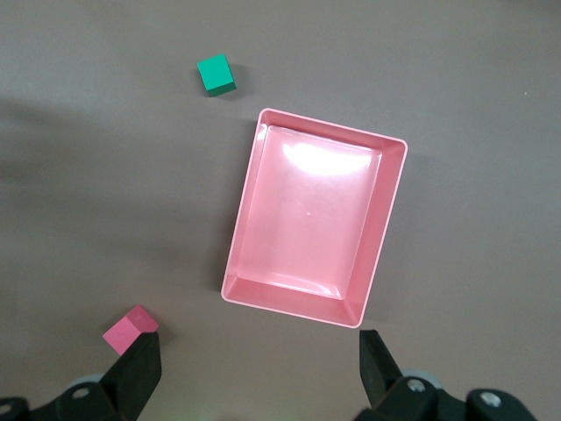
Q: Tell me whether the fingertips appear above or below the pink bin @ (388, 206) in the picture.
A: below
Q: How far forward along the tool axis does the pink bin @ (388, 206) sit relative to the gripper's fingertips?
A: 39.5 centimetres
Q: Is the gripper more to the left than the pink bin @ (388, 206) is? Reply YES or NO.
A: YES
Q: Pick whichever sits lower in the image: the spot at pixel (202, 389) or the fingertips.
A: the spot at pixel (202, 389)
